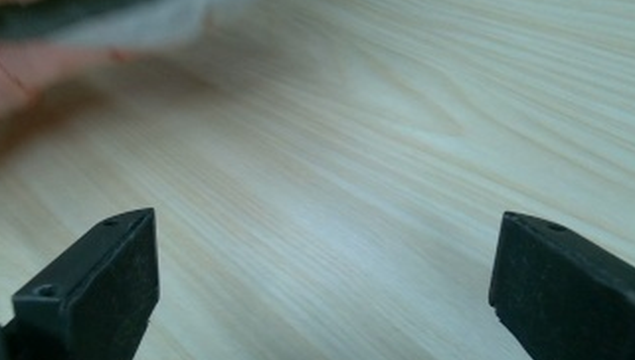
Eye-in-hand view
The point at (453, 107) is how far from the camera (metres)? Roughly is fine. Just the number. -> 0.19
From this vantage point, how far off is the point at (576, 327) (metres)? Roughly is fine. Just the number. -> 0.07
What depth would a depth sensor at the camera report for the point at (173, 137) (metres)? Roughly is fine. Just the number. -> 0.19
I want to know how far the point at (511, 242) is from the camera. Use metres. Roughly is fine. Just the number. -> 0.09
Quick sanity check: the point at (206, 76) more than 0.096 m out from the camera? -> yep
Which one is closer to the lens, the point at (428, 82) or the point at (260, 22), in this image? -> point at (428, 82)
